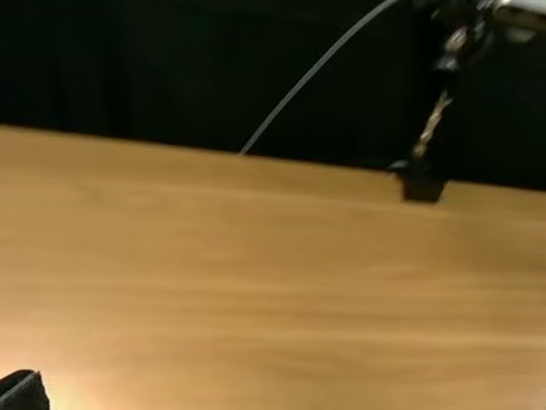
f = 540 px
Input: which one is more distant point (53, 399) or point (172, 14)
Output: point (172, 14)
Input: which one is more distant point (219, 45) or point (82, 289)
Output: point (219, 45)
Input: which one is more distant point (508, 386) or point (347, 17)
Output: point (347, 17)
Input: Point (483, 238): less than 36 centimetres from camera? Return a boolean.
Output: false
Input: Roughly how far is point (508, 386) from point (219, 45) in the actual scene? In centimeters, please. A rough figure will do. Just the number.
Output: 53
